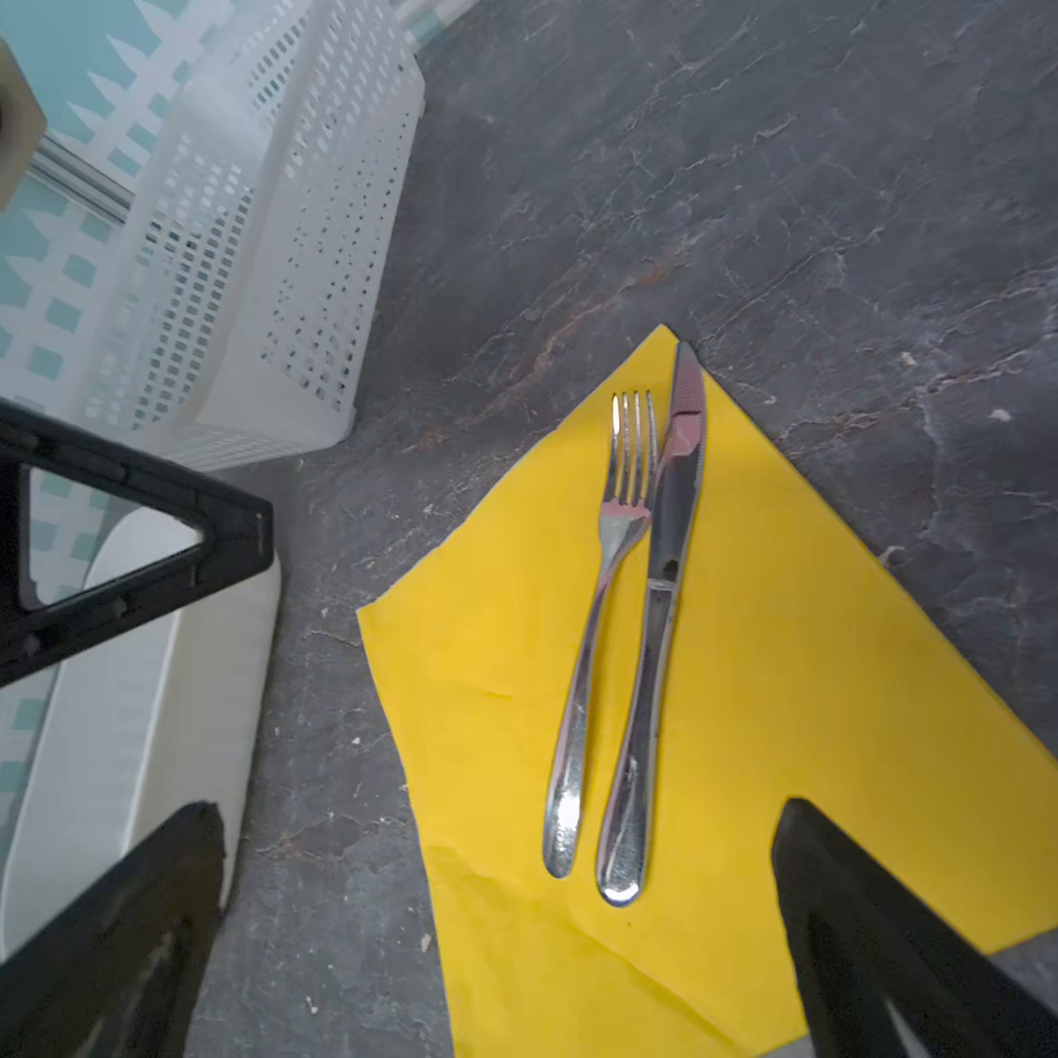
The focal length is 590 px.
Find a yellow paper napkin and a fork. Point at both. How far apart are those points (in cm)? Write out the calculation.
Yellow paper napkin: pixel (826, 703), depth ≈ 17.2 cm
Fork: pixel (632, 453), depth ≈ 23.7 cm
Offset in the image plane ≈ 8.4 cm
Depth offset = 23.7 − 17.2 = 6.5 cm
Distance = √(offset in the image plane² + depth offset²) = √(8.4² + 6.5²) = 10.6 cm
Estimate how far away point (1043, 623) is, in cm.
14.9
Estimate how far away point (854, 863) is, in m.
0.077
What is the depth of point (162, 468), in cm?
13.2
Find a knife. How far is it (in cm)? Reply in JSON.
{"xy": [627, 831], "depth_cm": 19.4}
